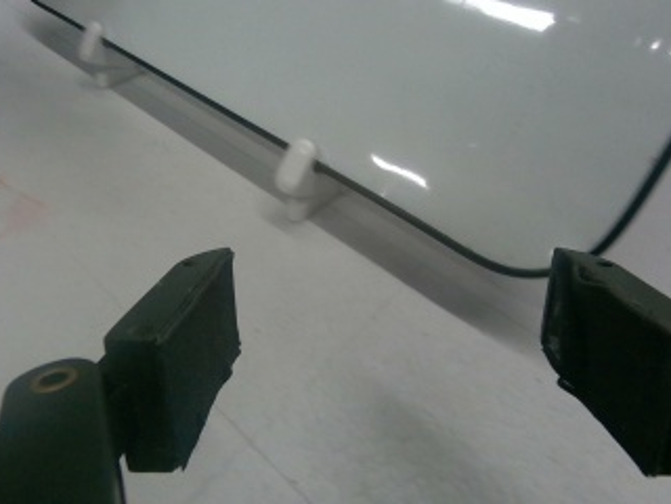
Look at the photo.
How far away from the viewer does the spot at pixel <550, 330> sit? ~94 millimeters.
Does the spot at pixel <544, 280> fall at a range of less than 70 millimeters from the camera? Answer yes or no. No.
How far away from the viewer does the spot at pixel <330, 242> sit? ~194 millimeters.
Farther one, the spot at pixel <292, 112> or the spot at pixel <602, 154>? The spot at pixel <292, 112>.
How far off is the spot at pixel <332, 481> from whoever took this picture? ~135 millimeters.
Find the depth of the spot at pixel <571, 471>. ~134 millimeters.
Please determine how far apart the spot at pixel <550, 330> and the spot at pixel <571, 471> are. ~68 millimeters.
